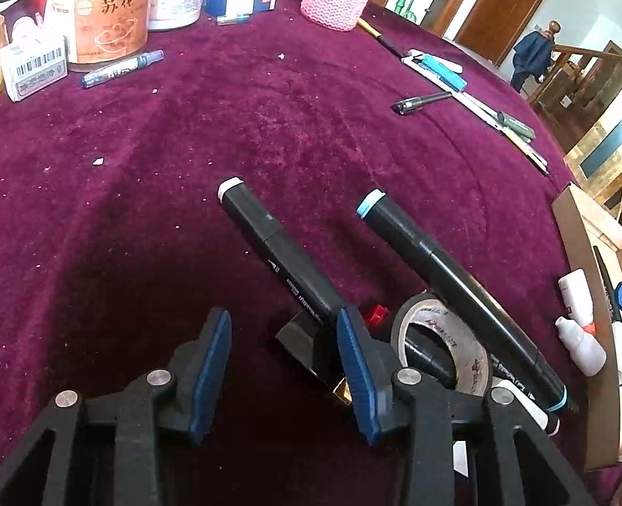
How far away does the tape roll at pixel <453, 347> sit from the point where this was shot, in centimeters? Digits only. 13.7
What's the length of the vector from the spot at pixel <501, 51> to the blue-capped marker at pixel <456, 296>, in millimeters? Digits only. 5465
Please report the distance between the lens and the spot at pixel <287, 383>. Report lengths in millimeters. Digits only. 125
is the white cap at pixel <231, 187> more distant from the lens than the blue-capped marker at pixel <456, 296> Yes
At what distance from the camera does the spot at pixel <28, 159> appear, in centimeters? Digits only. 12.4
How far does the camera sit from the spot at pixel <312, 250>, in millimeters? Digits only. 161
